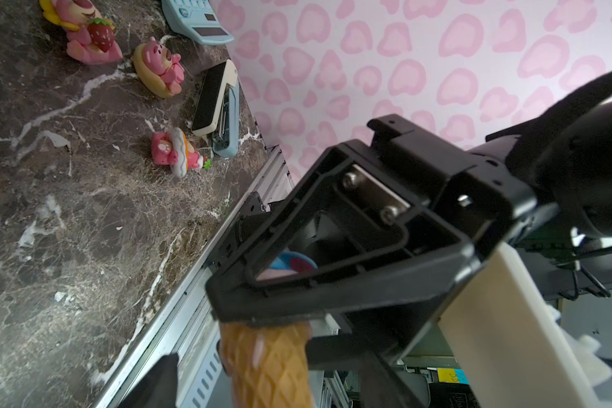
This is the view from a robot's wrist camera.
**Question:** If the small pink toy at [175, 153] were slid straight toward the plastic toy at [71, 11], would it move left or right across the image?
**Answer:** left

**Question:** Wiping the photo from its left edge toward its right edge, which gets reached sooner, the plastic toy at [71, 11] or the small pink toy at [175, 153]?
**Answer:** the plastic toy

